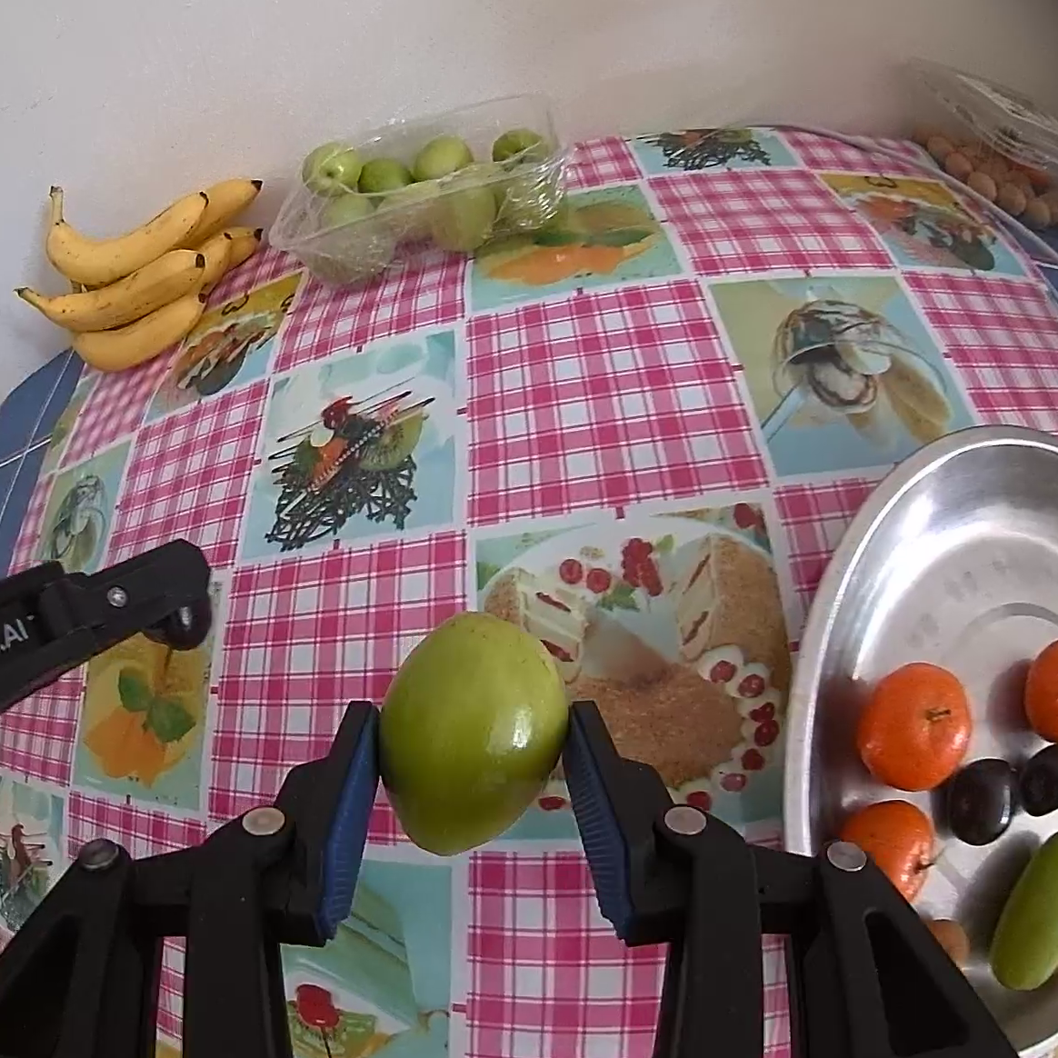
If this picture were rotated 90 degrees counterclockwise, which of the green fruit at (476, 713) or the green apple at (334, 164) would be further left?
the green apple
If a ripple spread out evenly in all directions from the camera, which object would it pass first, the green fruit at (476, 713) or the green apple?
the green fruit
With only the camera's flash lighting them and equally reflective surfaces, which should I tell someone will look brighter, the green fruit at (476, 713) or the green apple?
the green fruit
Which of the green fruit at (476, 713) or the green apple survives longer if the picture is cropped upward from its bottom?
the green apple
